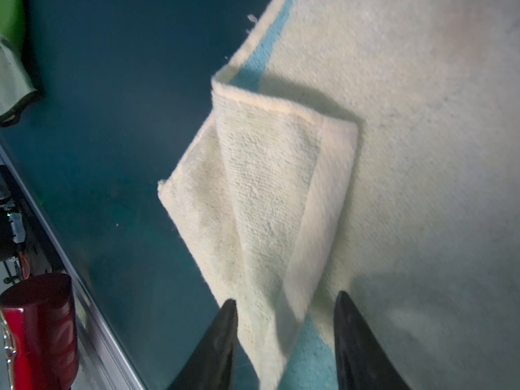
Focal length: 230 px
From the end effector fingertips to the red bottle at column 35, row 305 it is 23.6 cm.
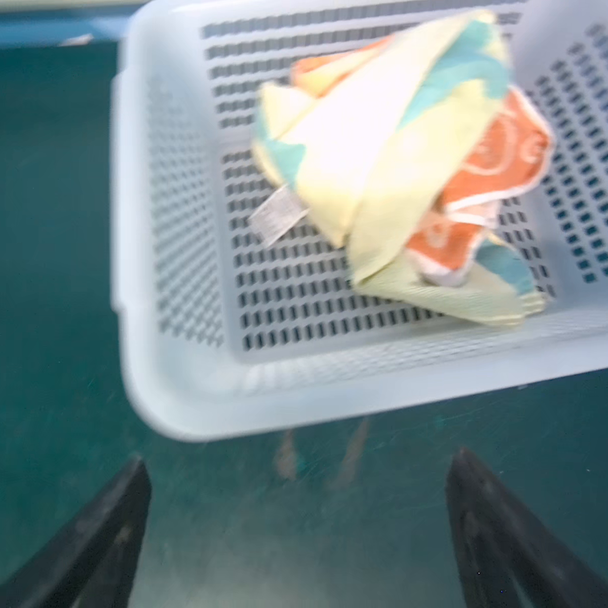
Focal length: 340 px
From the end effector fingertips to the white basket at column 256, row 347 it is 16.5 cm.
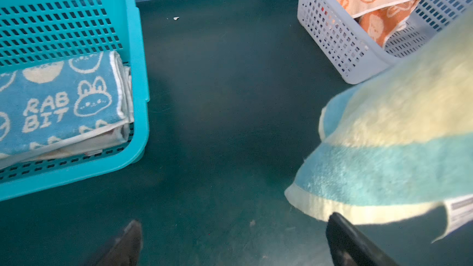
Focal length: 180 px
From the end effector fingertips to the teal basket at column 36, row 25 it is 37.6 cm.
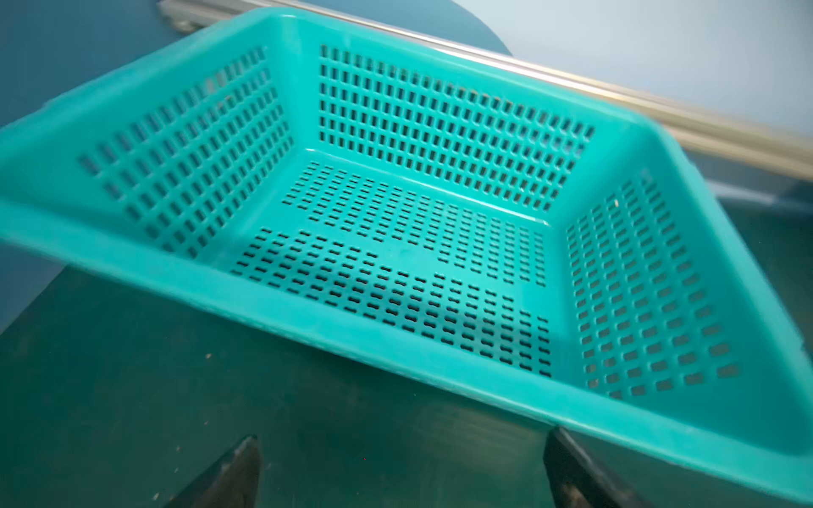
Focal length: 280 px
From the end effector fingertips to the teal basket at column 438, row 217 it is 21.3 cm.
